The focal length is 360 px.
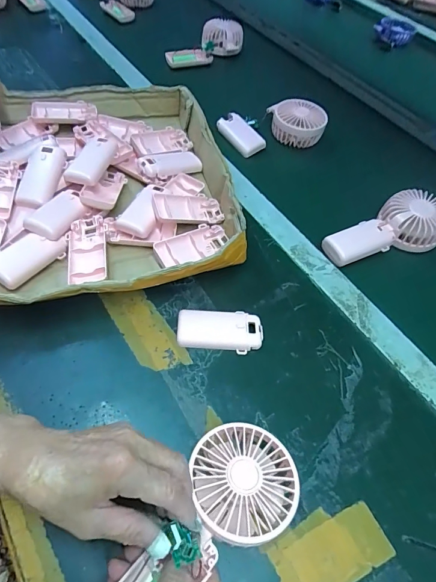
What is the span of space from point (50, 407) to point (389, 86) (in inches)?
47.28

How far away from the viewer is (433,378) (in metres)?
0.405

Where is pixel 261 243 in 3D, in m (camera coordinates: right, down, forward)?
(0.058, -0.064, 0.494)

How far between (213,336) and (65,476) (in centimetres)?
20.6

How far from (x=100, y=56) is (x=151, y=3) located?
13.57 inches

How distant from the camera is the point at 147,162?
503 mm

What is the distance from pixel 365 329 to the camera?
0.434 metres

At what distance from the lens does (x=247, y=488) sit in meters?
0.277

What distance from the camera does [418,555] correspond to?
31.4cm

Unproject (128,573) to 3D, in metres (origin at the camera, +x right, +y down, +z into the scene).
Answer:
(-0.064, 0.202, 0.251)

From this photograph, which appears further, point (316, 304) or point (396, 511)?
point (316, 304)

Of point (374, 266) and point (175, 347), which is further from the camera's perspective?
point (374, 266)

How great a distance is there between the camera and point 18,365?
1.161 ft

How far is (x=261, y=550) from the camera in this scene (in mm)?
295

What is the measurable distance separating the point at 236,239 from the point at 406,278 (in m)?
0.307

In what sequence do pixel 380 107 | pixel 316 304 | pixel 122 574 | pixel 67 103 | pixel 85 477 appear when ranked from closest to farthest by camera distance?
pixel 85 477
pixel 122 574
pixel 316 304
pixel 67 103
pixel 380 107

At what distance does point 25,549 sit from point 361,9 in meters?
1.429

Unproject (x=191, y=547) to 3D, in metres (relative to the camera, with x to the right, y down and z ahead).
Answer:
(-0.019, 0.179, 0.247)

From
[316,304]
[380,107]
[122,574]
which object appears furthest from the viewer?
[380,107]

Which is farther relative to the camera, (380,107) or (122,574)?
(380,107)

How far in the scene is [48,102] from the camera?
22.13 inches

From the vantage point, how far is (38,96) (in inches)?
21.86

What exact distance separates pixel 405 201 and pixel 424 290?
133 millimetres
